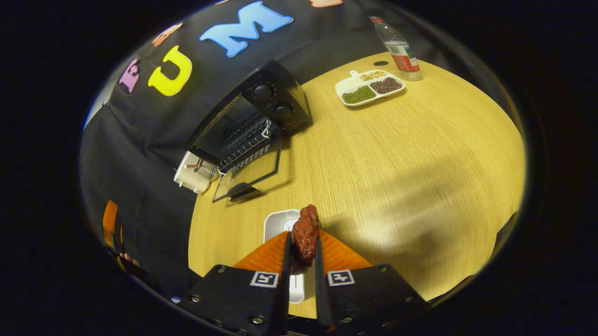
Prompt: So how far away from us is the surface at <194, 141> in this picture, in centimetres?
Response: About 33.1 cm.

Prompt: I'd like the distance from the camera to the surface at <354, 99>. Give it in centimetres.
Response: About 27.1 cm.

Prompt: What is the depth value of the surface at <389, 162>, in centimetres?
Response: About 18.1 cm.

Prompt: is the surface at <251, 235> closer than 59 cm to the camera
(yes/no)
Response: Yes.

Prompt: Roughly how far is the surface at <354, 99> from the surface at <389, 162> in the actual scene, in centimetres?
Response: About 18.4 cm.

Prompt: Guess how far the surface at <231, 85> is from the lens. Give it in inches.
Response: About 20.2 in.

